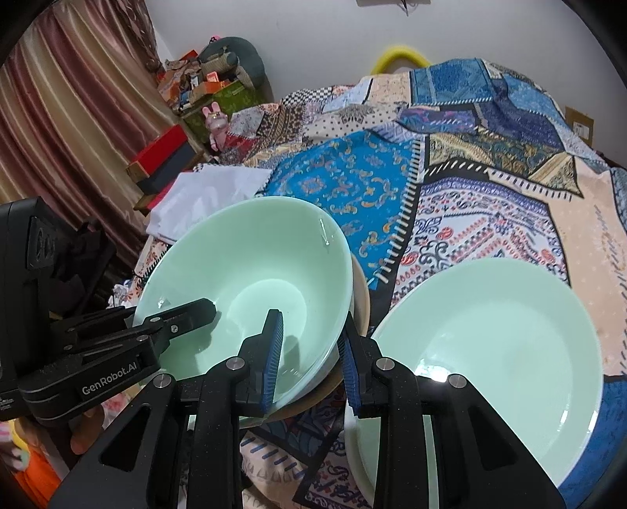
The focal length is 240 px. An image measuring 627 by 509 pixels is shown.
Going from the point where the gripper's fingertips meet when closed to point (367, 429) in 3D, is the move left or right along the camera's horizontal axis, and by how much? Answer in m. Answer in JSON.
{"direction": "right", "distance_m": 0.034}

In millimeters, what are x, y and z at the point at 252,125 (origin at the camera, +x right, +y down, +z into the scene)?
(-216, -537, 843)

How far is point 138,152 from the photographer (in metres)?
1.208

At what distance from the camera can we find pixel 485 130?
0.282m

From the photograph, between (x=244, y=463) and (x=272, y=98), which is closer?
(x=244, y=463)

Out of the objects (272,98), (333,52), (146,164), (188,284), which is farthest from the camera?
(272,98)

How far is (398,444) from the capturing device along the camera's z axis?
44 mm

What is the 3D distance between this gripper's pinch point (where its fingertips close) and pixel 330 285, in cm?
2.6

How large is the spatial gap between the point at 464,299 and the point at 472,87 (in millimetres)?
664

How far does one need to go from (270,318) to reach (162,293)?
99 mm

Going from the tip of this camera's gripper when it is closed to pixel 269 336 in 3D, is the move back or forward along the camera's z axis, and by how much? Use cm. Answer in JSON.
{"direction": "back", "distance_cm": 3.4}

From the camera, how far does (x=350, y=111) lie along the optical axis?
0.504m

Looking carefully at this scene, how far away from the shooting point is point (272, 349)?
0.290 ft

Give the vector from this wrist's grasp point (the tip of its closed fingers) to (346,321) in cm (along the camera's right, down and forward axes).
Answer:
(1.6, -0.9, -2.5)

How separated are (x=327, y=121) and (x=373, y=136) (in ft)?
0.787

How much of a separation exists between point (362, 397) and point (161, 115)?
1828 mm

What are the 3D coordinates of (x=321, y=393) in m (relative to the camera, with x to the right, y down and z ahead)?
(0.008, 0.074, 0.120)

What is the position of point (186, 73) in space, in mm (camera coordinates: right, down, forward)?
(-824, -1280, 1137)

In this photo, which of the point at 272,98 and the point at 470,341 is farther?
the point at 272,98

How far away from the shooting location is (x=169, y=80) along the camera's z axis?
48.22 inches

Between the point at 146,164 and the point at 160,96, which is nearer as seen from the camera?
the point at 146,164

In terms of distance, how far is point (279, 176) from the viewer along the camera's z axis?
1.271ft

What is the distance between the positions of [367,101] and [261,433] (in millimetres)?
733

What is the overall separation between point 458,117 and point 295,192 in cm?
33.0

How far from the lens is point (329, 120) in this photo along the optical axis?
516 millimetres

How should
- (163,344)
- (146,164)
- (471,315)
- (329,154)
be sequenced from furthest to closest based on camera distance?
1. (146,164)
2. (329,154)
3. (471,315)
4. (163,344)

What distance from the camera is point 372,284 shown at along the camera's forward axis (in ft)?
0.646
